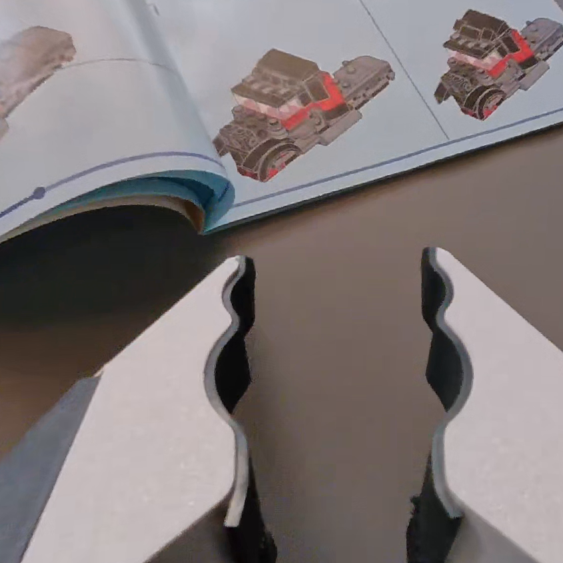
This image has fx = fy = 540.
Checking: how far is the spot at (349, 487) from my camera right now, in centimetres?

roughly 14.8cm

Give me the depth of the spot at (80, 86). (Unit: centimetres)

roughly 15.1cm

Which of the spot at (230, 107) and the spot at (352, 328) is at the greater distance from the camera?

the spot at (230, 107)

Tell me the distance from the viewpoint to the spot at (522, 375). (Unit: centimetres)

roughly 8.7cm

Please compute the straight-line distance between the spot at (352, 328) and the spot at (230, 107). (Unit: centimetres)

roughly 9.1cm

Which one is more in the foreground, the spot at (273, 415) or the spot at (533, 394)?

the spot at (533, 394)

